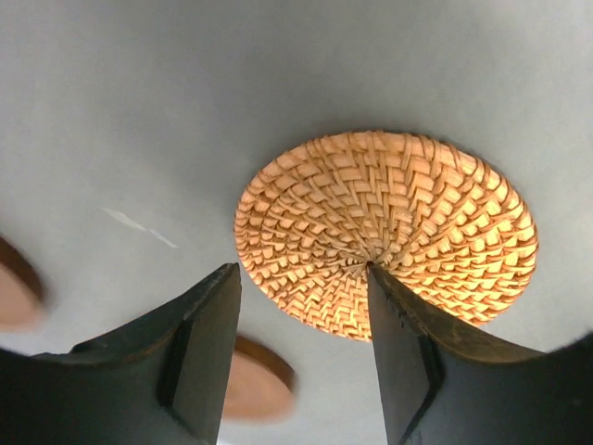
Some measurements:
**How far is the point at [331, 55] from me, looking through this camera?**
~4.1 inches.

**What's the distance from my viewpoint to the point at [170, 68]?**
~4.5 inches.

**Let me know the depth of the point at [223, 316].**
~4.7 inches.

**Give me the range from the camera to the point at [278, 209].**
~5.4 inches.

**How far off is the point at [555, 247] from the point at [418, 330]?**
~3.2 inches.

**Estimate the camera's range to the point at [309, 308].**
~6.6 inches.

**Guess how far the point at [555, 247] is from the lens.**
~5.2 inches.

